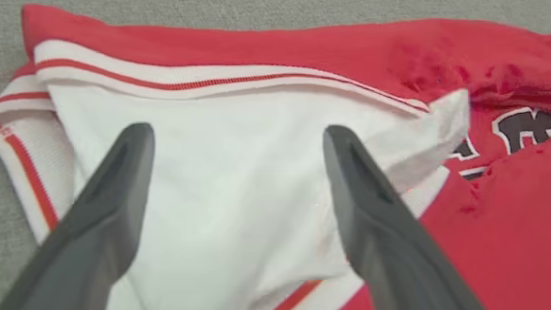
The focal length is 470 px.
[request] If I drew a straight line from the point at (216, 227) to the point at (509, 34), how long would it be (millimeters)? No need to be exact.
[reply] Somewhere around 224 millimetres.
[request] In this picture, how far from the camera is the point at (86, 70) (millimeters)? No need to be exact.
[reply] 160 millimetres.
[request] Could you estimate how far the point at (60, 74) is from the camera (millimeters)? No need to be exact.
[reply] Approximately 152 millimetres.
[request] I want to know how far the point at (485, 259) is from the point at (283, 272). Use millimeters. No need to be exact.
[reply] Roughly 88 millimetres in a straight line.
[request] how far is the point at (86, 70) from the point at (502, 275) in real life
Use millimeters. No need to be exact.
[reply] The distance is about 177 millimetres.
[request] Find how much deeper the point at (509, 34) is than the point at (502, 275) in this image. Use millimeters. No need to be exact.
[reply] 88 millimetres behind.
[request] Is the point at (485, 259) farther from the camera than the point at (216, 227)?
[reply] Yes.
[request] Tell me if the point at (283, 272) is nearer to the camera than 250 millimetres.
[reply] Yes.
